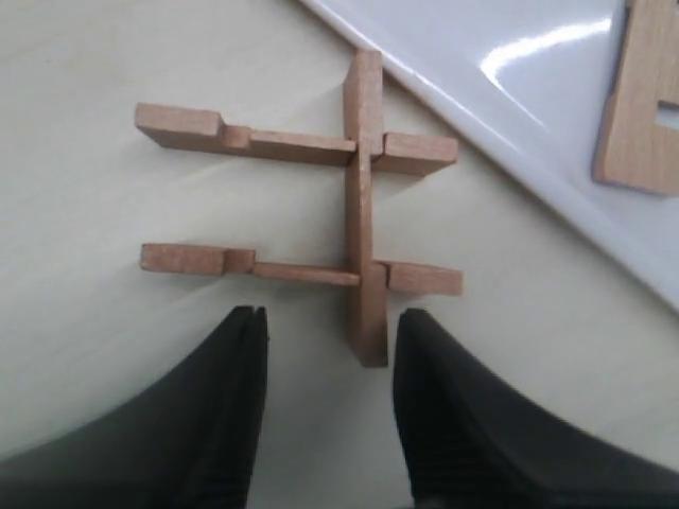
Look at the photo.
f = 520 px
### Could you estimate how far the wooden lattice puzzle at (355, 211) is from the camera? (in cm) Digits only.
12.8

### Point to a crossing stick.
(368, 340)

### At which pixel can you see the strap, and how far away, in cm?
can't see any strap

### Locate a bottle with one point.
not visible

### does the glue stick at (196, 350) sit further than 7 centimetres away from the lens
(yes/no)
not in the image

